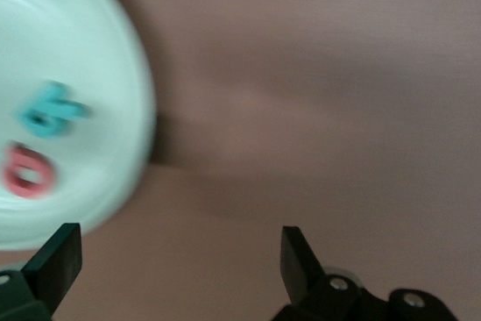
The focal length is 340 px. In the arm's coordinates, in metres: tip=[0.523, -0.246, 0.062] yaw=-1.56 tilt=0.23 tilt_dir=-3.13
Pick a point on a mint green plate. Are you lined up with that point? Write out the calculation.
Mint green plate: pixel (18, 17)
Where the gripper would land: (187, 175)
Gap right in the image ~ -0.091 m
Gap up in the image ~ 0.105 m
Image right, in the arm's axes = (cos(yaw), sin(yaw)) = (cos(-1.56), sin(-1.56)) = (0.011, -1.000)
Image up, in the arm's axes = (-sin(yaw), cos(yaw)) = (1.000, 0.011)
Move = gap right * image right + gap up * image up = -0.091 * (0.011, -1.000) + 0.105 * (1.000, 0.011) = (0.104, 0.092) m
Target = tip + move = (0.523, -0.246) + (0.104, 0.092) = (0.627, -0.154) m
Distance to move = sqrt(0.104**2 + 0.092**2) = 0.139 m
Lined up (within 0.02 m)? 0.139 >= 0.02, so no
